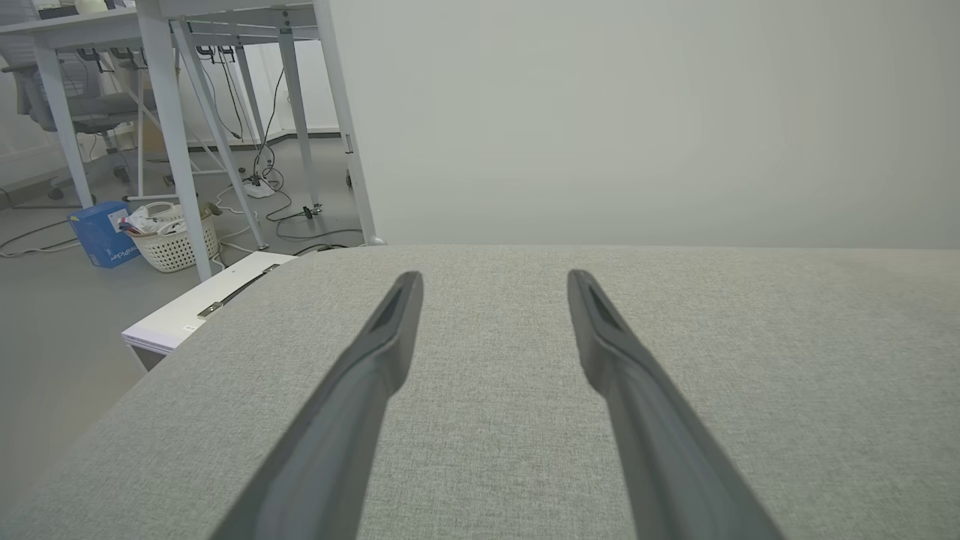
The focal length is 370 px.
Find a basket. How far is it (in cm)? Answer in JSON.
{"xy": [165, 250], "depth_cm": 117.8}
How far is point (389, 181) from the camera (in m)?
0.708
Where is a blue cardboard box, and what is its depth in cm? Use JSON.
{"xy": [108, 244], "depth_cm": 125.3}
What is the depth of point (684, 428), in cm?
6.2
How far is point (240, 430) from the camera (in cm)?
25.2
